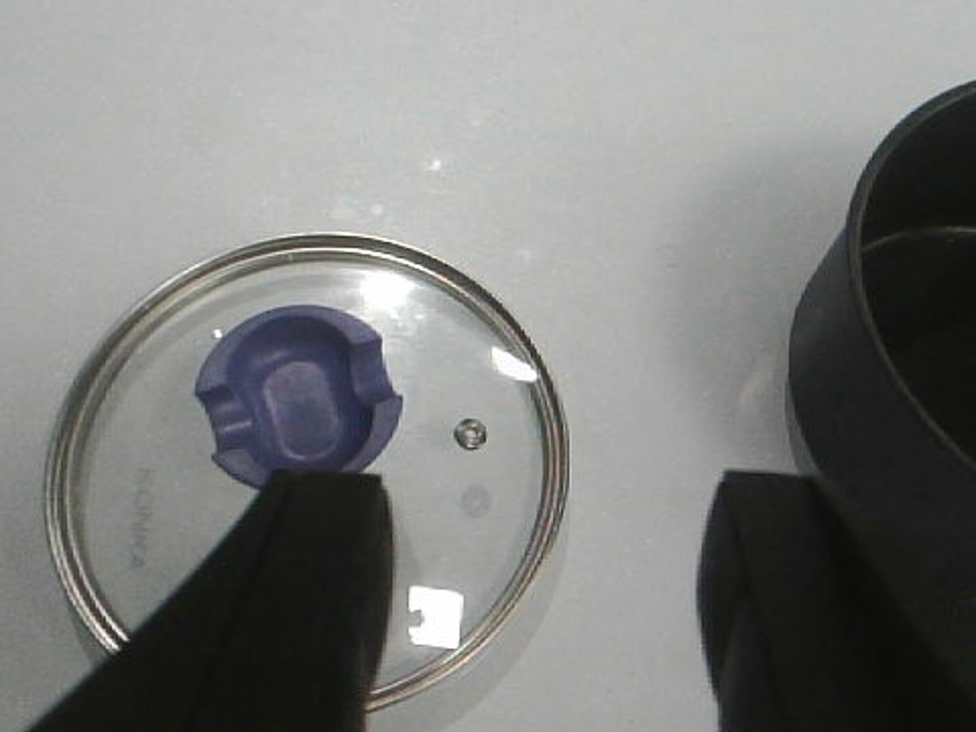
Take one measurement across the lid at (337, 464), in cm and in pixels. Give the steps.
Real size ≈ 17.5 cm
Edges: (66, 406), (561, 513)
Size in pixels = √((561 − 66)² + (513 − 406)²) = 506 px
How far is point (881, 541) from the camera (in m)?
0.10
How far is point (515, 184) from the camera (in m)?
0.41
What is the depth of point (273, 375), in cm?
30.7
